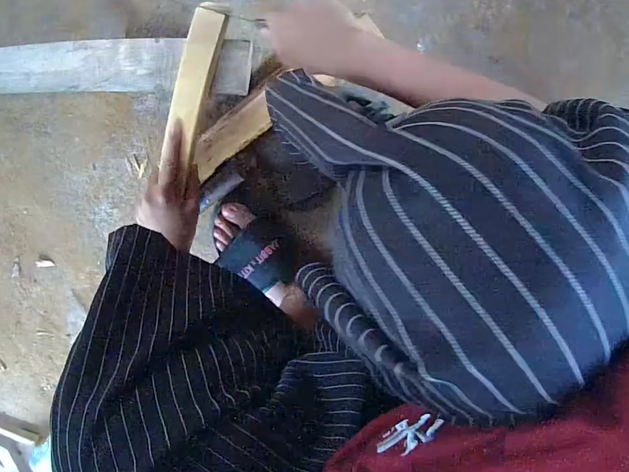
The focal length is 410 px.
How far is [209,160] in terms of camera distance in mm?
519

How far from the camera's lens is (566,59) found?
20.86 inches

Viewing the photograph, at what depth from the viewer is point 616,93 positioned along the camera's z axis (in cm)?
56.0

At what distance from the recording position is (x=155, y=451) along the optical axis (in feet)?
1.016

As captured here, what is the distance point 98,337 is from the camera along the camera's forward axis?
12.88 inches

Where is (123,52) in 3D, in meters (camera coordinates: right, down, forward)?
(-0.248, -0.215, 0.428)

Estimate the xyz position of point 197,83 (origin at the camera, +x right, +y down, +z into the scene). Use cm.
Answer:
(-14.0, -16.9, 42.9)

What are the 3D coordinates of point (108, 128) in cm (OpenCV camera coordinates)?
(-30.3, -14.2, 51.7)

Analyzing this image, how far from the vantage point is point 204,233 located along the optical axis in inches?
22.93

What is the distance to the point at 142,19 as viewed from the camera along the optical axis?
0.454 metres

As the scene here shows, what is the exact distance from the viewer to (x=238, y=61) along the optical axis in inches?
17.29

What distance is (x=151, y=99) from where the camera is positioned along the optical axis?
1.652 feet
